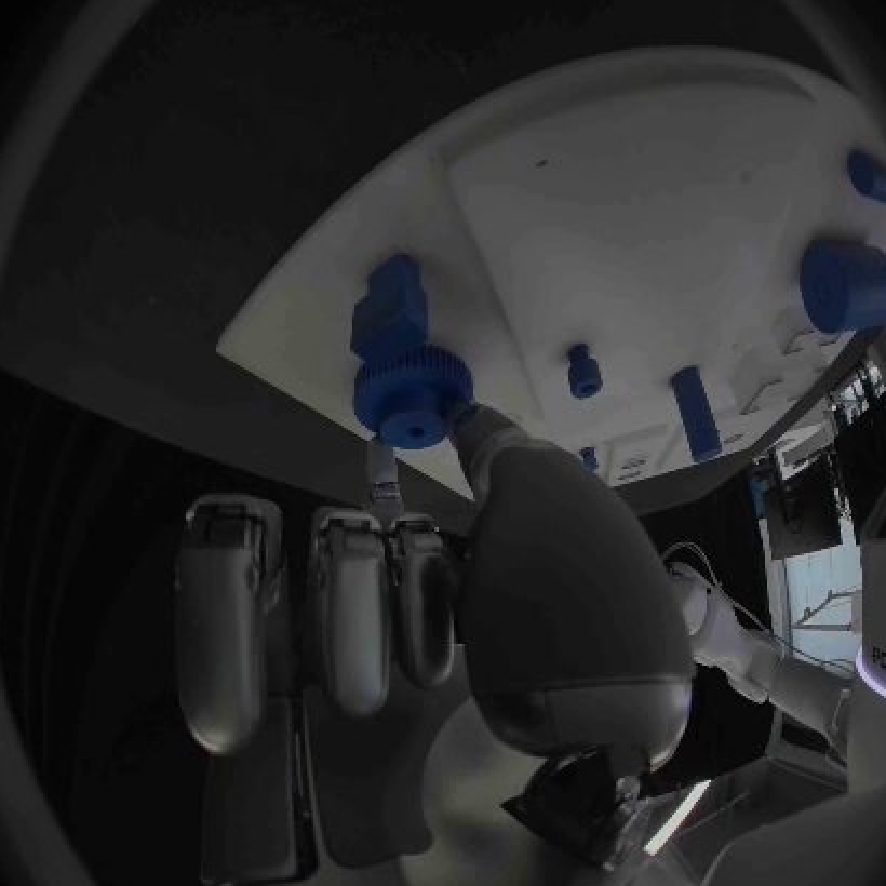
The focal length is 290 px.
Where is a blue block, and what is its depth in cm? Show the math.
Pixel: (392, 320)
Edge pixels: (388, 260), (388, 359)
Size in the image = 359 - 260 = 99 px
True size: about 2.7 cm
Distance = focal length * true size / size in the image = 290 * 2.7 / 99 = 7.9 cm
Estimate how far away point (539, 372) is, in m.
0.120
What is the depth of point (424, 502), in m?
0.341
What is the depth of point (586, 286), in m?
0.080
